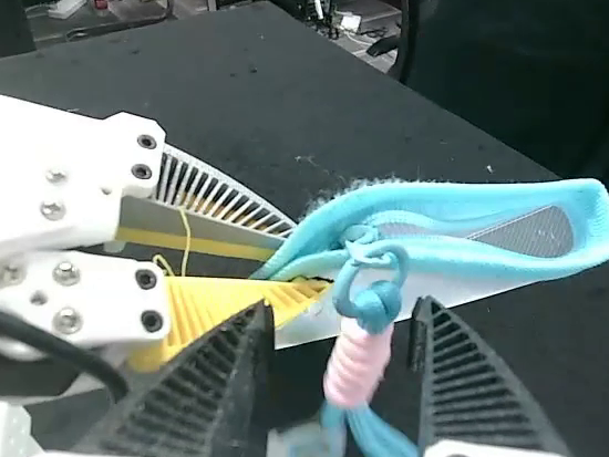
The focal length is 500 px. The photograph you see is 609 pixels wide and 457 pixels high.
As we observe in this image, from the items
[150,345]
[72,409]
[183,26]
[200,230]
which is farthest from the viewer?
[183,26]

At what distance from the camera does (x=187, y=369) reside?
10.6 cm

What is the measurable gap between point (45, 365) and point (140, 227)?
6.4cm

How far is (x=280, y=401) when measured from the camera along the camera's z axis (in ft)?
0.981

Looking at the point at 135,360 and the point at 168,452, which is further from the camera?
the point at 135,360

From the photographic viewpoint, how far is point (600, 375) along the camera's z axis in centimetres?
32.2

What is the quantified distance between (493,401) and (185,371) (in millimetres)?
62

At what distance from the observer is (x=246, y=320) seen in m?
0.126

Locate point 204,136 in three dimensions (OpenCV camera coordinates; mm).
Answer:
(-91, -84, 461)

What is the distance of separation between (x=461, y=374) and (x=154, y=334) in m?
0.079

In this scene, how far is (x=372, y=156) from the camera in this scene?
45.4cm

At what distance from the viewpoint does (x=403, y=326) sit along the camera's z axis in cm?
34.0

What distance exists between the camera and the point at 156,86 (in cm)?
51.1

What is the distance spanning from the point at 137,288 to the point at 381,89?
44.5 cm

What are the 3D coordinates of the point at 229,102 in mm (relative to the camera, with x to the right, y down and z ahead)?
(-73, -124, 498)

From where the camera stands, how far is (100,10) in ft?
6.834

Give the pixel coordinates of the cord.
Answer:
[354,367]

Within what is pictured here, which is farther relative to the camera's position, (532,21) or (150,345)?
(532,21)
